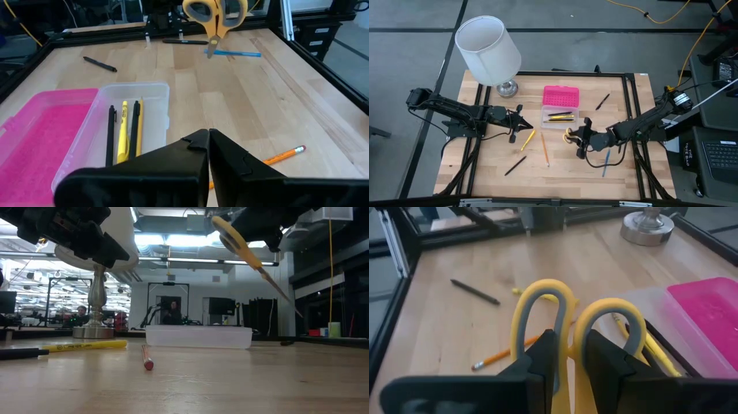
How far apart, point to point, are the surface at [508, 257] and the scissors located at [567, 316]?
Around 413 mm.
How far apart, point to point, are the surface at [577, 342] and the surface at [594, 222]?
Around 560 mm.
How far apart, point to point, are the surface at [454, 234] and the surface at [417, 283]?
Around 186 mm.
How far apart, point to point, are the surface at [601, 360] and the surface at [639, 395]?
Around 27 mm.
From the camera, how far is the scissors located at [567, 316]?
Depth: 99 mm.
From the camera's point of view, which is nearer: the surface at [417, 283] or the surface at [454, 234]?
Looks like the surface at [417, 283].
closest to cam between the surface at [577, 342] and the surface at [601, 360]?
The surface at [601, 360] is closer to the camera.
